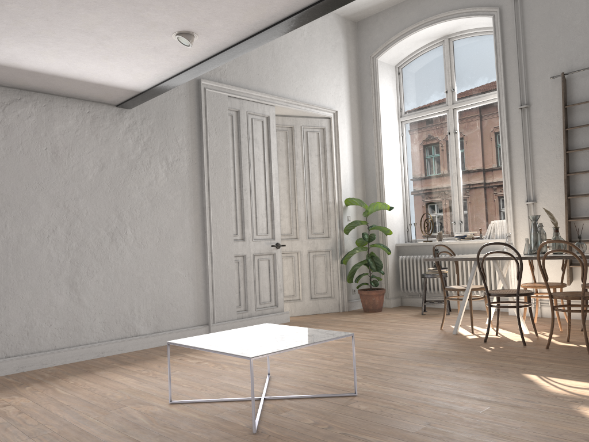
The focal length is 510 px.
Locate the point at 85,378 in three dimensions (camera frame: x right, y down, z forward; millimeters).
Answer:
(-1640, 1207, 4013)

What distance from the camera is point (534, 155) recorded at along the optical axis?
6.07 meters

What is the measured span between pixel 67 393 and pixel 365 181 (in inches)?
213

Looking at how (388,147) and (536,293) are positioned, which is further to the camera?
(388,147)

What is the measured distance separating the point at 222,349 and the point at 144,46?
226 cm

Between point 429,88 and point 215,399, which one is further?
point 429,88

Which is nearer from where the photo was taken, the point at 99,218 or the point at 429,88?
the point at 99,218

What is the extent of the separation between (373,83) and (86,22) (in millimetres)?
5206

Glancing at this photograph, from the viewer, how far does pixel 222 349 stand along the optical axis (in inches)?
114

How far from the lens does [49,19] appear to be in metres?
3.21

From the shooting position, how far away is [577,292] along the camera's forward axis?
4.48m

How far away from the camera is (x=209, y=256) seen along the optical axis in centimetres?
580

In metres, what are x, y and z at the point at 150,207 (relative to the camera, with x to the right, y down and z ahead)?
(-1.50, -0.19, 5.33)

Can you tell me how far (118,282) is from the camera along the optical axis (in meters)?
5.03

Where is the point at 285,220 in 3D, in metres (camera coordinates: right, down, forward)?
(-0.13, -0.07, 7.12)

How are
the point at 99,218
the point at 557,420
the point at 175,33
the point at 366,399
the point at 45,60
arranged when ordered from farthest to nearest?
1. the point at 99,218
2. the point at 45,60
3. the point at 175,33
4. the point at 366,399
5. the point at 557,420

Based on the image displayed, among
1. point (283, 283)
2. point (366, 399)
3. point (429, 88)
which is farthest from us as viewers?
point (429, 88)

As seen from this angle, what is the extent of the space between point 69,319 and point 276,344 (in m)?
2.60

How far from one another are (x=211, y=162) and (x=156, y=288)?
5.19 ft

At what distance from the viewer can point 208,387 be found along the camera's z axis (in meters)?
3.60

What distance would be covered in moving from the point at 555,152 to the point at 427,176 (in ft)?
6.74

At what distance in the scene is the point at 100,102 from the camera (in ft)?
16.4

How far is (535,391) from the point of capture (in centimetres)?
316
